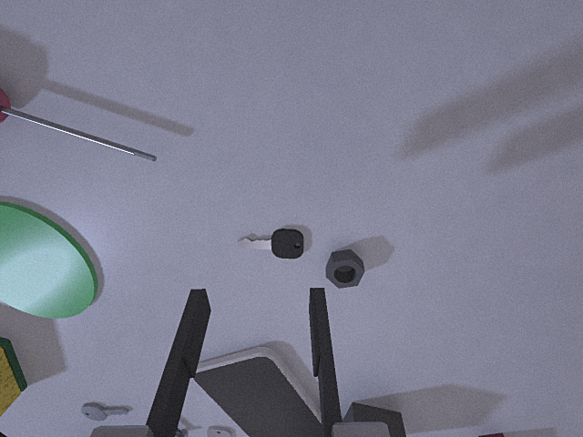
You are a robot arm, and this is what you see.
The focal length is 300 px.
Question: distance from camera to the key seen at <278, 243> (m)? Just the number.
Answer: 0.170

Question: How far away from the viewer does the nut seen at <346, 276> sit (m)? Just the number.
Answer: 0.175

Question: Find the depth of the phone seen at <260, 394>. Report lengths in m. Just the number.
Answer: 0.233

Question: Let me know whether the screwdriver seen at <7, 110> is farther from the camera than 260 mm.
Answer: no

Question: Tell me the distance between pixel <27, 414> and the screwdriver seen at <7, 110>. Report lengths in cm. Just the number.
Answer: 33.1

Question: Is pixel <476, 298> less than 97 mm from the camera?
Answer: no

